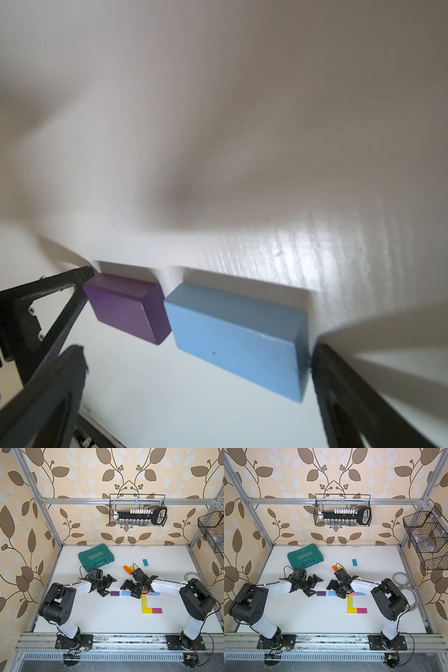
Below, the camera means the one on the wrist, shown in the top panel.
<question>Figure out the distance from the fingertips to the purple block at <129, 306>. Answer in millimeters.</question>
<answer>The purple block at <129, 306> is located 52 millimeters from the end effector's fingertips.</answer>
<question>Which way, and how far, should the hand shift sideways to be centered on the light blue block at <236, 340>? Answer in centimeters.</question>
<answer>The lateral move that lines the hand up with the light blue block at <236, 340> is 1.6 centimeters right.</answer>
